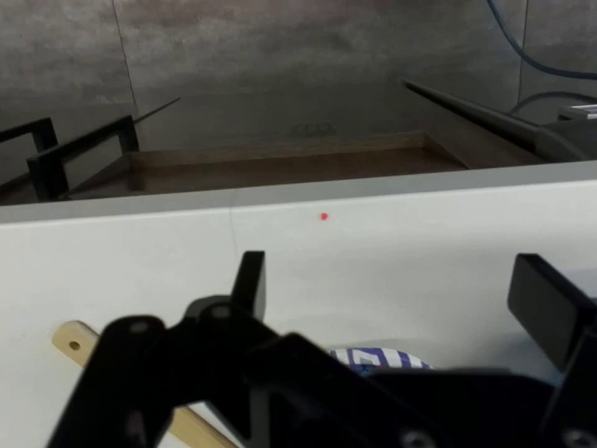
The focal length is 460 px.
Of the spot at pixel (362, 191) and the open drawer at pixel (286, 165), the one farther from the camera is the open drawer at pixel (286, 165).
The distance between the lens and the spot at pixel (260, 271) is 14.3 cm.
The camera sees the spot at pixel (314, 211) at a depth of 28.2 cm.
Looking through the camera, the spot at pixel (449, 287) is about 30.2 cm away.
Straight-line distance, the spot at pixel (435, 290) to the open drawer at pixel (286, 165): 24.2 cm.
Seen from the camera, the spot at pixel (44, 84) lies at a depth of 105.4 cm.
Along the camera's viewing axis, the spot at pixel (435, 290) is 30.3 cm out.
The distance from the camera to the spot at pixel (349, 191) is 28.9 cm.
